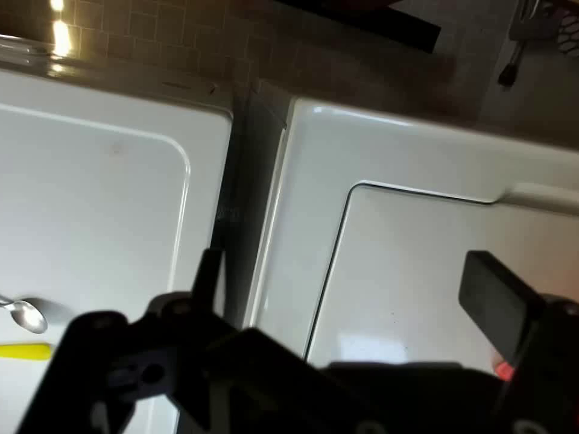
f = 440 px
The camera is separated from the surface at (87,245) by 50.1 centimeters.
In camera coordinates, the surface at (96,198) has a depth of 48.4 centimeters.
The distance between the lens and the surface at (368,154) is 50.8 centimeters.
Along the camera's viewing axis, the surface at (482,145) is 52.5 centimeters out.
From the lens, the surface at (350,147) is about 50.2 centimeters away.
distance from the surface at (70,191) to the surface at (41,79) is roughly 12.1 centimeters
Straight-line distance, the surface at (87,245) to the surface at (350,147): 32.2 centimeters.
